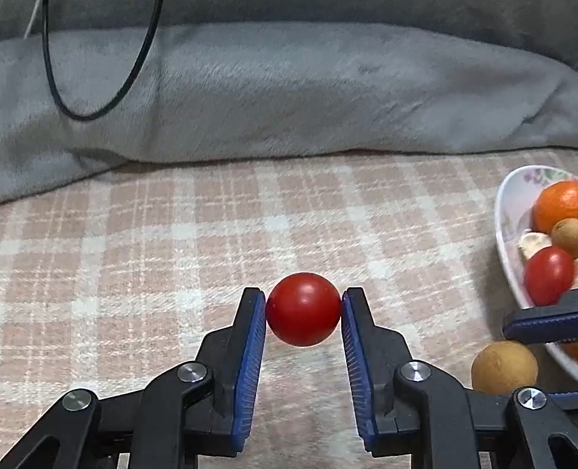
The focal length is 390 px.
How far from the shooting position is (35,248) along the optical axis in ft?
0.549

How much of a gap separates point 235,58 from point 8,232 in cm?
15.7

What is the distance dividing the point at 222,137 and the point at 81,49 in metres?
0.097

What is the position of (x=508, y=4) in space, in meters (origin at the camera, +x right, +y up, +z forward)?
(0.184, 0.188, 0.240)

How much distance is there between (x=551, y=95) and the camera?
0.285 m

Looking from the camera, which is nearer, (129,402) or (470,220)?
(129,402)

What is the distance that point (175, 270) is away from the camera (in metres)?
0.178

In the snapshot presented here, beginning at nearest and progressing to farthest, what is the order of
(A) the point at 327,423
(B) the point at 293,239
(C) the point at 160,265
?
(A) the point at 327,423, (C) the point at 160,265, (B) the point at 293,239

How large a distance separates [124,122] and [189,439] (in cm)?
16.6

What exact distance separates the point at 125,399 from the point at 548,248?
0.207 metres

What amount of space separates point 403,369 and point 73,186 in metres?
0.196

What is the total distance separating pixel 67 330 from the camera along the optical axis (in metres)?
0.148

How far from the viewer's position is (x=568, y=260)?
0.168 meters

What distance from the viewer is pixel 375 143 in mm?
248

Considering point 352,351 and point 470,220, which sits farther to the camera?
point 470,220

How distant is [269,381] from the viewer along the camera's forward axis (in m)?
0.155

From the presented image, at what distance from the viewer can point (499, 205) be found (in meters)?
0.196

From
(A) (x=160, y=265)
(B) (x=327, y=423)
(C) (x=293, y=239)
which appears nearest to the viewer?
(B) (x=327, y=423)

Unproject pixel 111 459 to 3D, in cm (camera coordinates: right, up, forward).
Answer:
(-4.0, -5.2, 7.0)

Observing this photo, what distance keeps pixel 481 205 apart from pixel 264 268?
164 millimetres

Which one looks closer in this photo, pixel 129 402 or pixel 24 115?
pixel 129 402

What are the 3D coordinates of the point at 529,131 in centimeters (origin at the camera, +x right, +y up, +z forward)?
(22.2, 9.1, 29.5)

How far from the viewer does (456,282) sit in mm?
203
